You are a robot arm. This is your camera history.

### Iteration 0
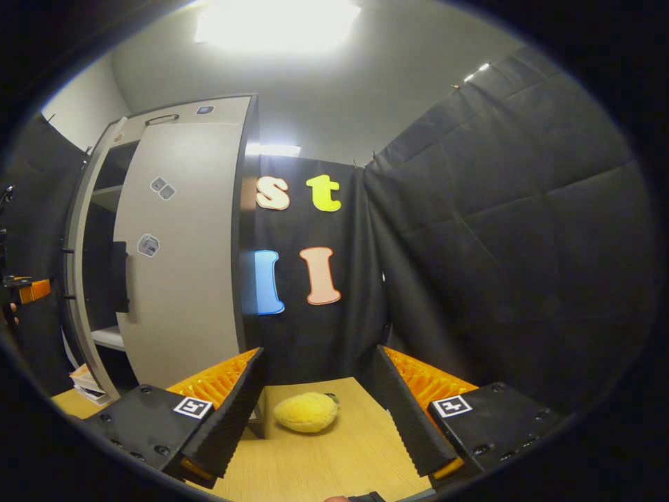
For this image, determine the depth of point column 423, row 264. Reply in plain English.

It's roughly 808 mm from the lens.

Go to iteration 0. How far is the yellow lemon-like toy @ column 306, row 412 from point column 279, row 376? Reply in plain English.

~491 mm


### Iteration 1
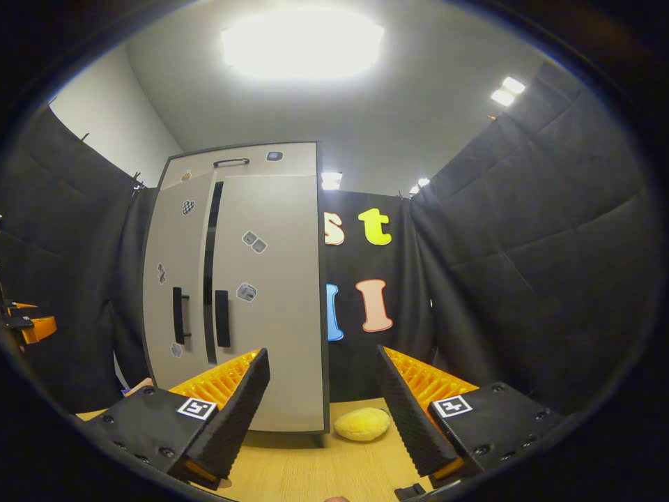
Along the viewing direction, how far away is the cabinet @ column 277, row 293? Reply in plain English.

Roughly 456 mm from the viewpoint.

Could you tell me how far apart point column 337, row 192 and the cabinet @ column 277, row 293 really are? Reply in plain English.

953 mm

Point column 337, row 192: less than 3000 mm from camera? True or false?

True.

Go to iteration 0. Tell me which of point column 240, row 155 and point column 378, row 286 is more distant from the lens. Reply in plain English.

Point column 378, row 286 is further.

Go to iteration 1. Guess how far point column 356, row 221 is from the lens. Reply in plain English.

1197 mm.

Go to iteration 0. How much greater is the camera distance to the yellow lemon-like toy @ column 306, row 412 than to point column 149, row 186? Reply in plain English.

Just about 105 mm.

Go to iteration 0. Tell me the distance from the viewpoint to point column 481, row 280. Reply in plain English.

558 mm from the camera.

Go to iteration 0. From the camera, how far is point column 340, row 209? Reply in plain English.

Looks like 1111 mm.

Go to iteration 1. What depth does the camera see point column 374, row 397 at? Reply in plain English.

Roughly 895 mm.

